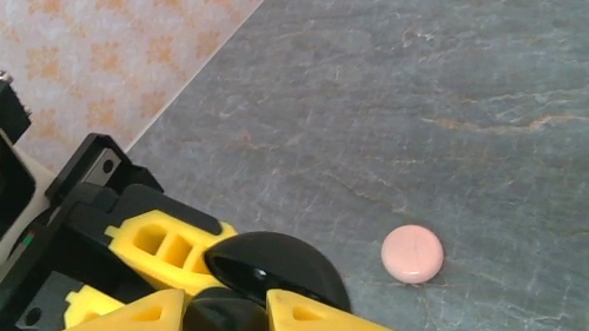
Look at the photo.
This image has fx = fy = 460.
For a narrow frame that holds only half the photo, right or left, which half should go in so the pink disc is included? right
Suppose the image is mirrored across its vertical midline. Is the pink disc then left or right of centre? left
